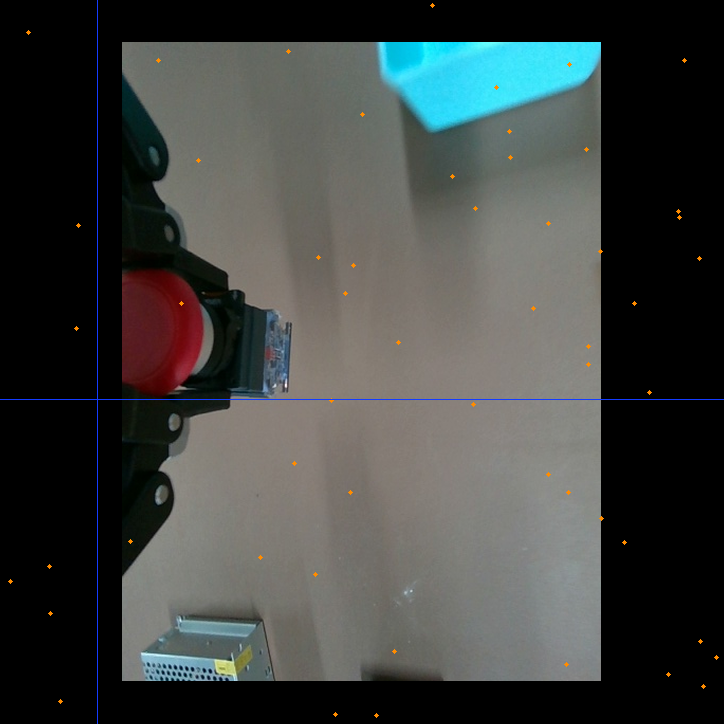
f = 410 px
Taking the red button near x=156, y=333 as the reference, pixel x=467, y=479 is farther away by 154 mm.
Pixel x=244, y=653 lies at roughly 314 mm from the camera.
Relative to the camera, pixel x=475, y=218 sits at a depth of 253 mm.
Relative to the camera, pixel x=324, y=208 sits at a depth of 291 mm.
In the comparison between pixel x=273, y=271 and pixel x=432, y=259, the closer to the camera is pixel x=432, y=259.
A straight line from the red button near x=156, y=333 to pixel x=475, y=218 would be 206 mm long.
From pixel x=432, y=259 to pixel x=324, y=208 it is 87 mm.
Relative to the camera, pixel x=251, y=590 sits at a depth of 337 mm.
